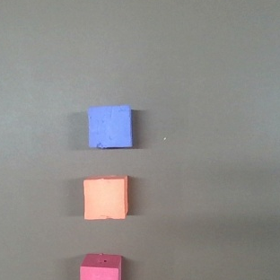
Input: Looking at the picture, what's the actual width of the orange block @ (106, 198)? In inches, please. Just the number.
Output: 2.6
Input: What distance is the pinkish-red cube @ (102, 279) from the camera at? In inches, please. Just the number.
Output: 21.3
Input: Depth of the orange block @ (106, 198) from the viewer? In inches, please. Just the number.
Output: 20.4
